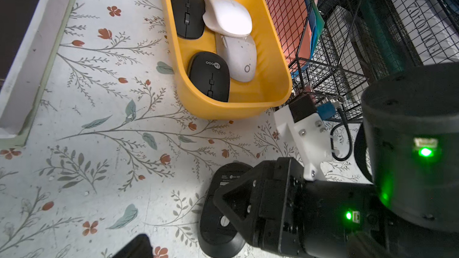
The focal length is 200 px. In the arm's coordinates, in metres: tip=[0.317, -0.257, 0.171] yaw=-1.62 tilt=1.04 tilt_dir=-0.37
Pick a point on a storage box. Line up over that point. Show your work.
Storage box: pixel (272, 49)
Spot straight below the gripper: (179, 243)
Offset right in the picture ≈ 0.090 m
Offset up in the picture ≈ 0.248 m
Picture right, in the arm's axes = (cos(yaw), sin(yaw)) = (cos(-1.62), sin(-1.62)) = (-0.049, -0.999)
Picture up, in the arm's axes = (-sin(yaw), cos(yaw)) = (0.999, -0.049)
Move = offset right × picture right + offset up × picture up = 0.090 × (-0.049, -0.999) + 0.248 × (0.999, -0.049) = (0.243, -0.102) m
Target = tip + move = (0.317, -0.257) + (0.243, -0.102) = (0.560, -0.359) m
Distance to move = √(0.243² + (-0.102)²) = 0.264 m
Lined up to begin with (within 0.02 m)? 0.264 ≥ 0.02, so no
